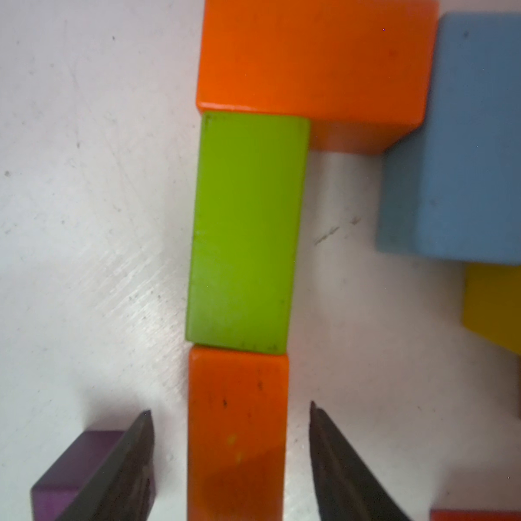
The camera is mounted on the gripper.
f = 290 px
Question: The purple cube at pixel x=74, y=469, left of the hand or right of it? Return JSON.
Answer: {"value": "left"}

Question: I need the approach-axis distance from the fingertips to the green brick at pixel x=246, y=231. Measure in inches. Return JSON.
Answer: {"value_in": 0.6}

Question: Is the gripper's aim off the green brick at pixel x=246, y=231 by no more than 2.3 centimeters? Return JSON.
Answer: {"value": false}

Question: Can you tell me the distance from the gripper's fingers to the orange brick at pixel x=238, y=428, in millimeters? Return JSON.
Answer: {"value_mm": 10}

